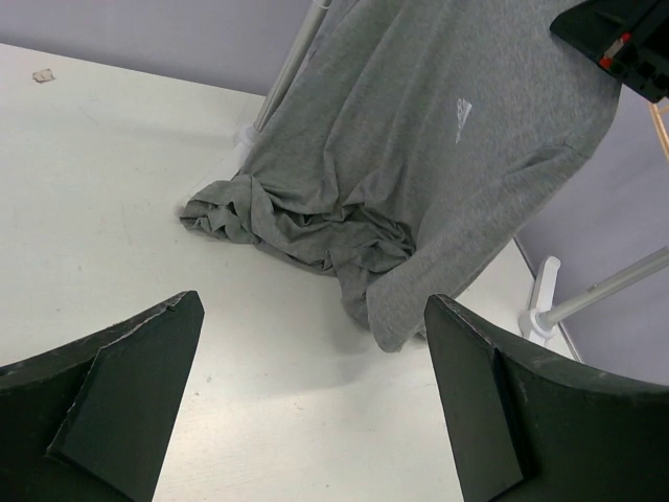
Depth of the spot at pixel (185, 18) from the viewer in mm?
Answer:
608 mm
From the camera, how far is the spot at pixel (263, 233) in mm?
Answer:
561 mm
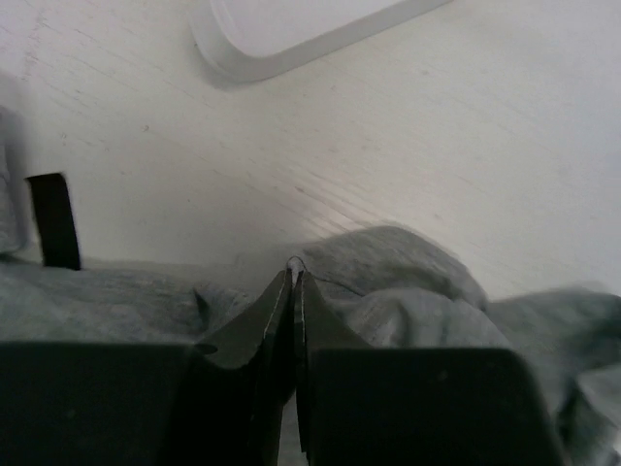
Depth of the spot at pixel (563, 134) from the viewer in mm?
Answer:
184 mm
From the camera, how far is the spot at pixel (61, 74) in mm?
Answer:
163 mm
